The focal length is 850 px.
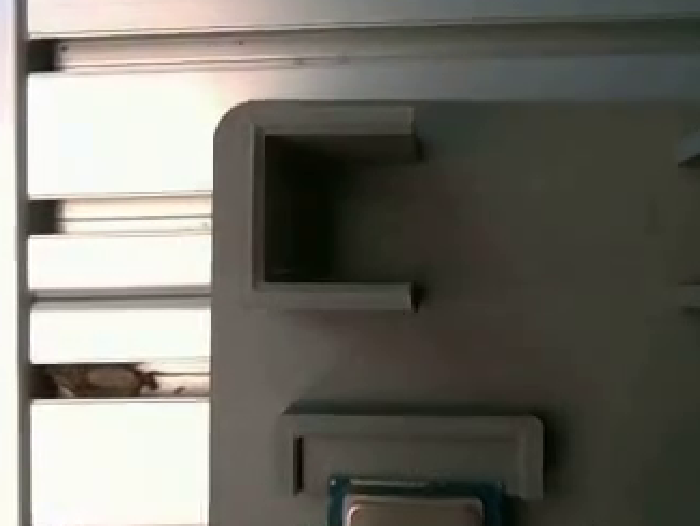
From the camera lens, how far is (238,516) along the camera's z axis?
0.653ft

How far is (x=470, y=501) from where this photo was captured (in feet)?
0.60

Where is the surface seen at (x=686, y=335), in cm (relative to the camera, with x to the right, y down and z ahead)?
(7.7, 1.6, 19.0)

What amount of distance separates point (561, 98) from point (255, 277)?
0.09m

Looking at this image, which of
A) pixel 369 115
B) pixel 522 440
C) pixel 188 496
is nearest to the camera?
pixel 369 115

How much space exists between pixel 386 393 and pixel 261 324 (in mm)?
33

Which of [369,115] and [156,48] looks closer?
[369,115]

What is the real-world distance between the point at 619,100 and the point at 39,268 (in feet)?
0.48

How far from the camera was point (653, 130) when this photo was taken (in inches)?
7.55

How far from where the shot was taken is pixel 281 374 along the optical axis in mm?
199

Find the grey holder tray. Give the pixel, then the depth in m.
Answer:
[619, 397], 0.192 m

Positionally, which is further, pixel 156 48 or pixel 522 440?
pixel 156 48

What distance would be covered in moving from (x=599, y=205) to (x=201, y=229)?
0.310 feet

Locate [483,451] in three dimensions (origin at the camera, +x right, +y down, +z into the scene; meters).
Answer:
(0.029, 0.041, 0.186)

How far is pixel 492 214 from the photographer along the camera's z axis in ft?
0.64

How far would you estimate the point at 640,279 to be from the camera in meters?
0.19

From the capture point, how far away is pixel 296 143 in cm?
17.2

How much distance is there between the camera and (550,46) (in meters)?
0.20
